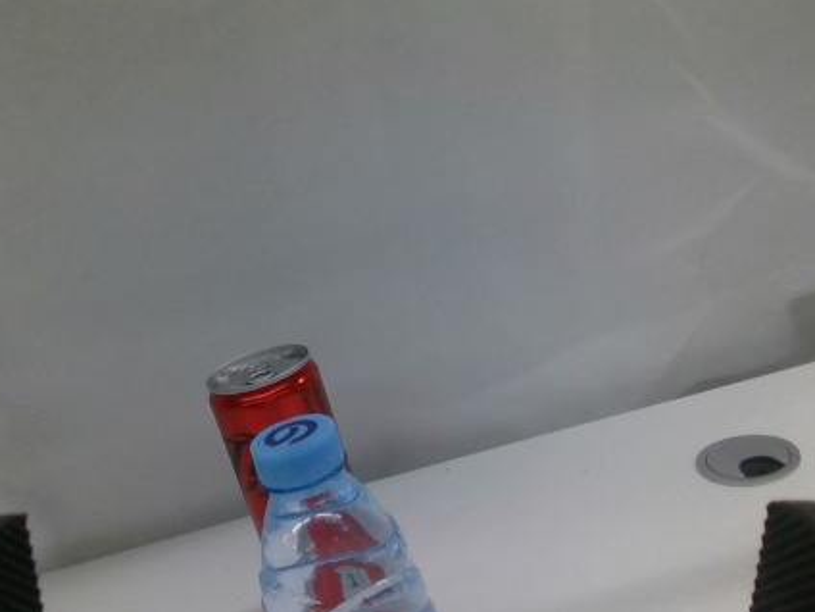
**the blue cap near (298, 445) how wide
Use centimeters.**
2.9 centimeters

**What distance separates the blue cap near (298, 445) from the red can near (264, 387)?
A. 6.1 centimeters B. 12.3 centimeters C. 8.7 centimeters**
B.

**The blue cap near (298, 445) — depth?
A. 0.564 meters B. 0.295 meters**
B.

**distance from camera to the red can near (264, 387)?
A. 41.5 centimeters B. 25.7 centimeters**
A.

